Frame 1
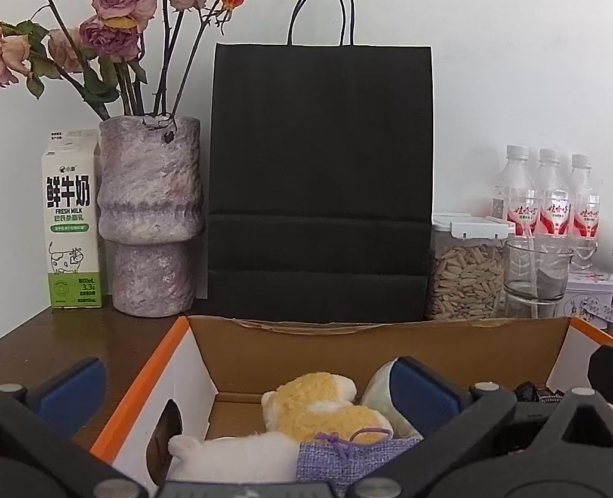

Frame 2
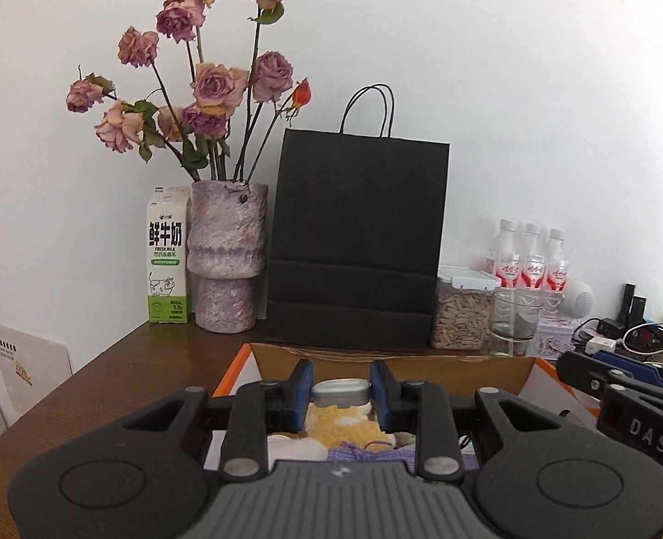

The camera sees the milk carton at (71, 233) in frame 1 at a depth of 20 in.
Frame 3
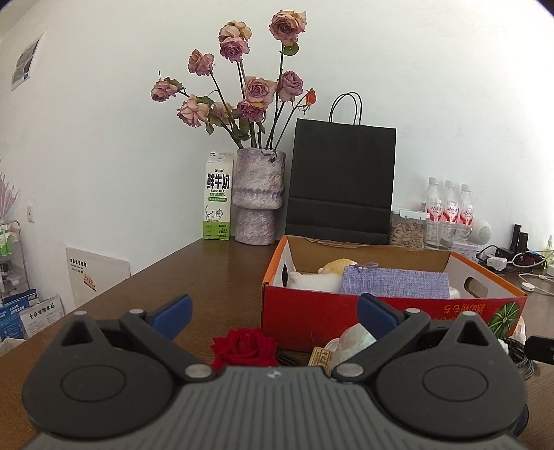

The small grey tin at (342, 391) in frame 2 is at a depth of 5 in.
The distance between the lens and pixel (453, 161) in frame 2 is 23 in.
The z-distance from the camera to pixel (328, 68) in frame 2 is 22 in.
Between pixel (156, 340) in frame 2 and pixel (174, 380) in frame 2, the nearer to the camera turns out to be pixel (174, 380) in frame 2.
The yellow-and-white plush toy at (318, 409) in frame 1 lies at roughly 9 in from the camera.
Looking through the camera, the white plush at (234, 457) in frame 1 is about 8 in away.
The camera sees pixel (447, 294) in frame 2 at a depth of 20 in.
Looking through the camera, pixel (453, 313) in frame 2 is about 21 in away.
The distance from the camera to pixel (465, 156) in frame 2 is 23 in.
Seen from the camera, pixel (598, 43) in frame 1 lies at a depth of 23 in.
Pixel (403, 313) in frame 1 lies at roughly 20 in from the camera.
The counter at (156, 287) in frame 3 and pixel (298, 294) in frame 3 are 10 in apart.
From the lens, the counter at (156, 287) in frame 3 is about 14 in away.
